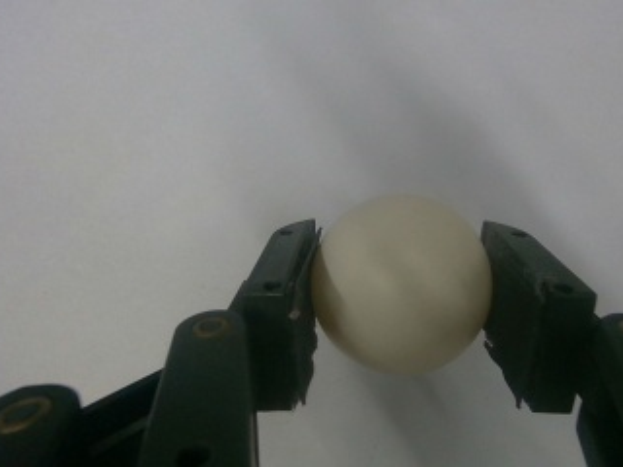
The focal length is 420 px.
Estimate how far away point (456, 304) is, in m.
0.07
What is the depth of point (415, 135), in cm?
16.8
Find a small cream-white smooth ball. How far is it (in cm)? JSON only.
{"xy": [400, 279], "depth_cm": 7.0}
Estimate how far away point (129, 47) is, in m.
0.16
